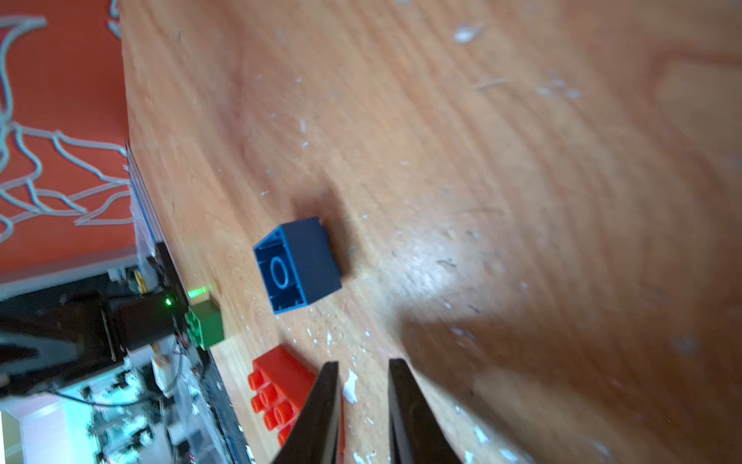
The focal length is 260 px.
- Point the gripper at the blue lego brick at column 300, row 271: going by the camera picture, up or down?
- up
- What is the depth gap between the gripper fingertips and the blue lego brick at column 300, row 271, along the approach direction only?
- 2.3 cm
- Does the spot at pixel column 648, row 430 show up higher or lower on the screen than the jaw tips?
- lower
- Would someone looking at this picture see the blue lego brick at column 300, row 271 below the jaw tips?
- no
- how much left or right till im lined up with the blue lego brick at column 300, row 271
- 2.6 cm left
